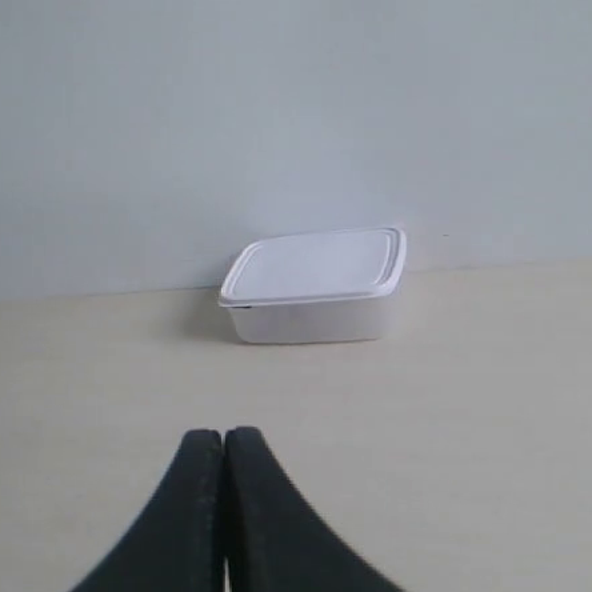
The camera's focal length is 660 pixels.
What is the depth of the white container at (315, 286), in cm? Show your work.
Physical span: about 18.4 cm
Opposite edges: (219, 293), (399, 282)
Apparent span = sqrt((399 - 219)^2 + (293 - 282)^2) = 180 px
Distance from the camera = focal length * physical span / apparent span = 660 * 18.4 / 180 = 67.5 cm
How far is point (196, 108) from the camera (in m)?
0.697
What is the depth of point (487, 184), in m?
0.646
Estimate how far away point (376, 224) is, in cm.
71.2
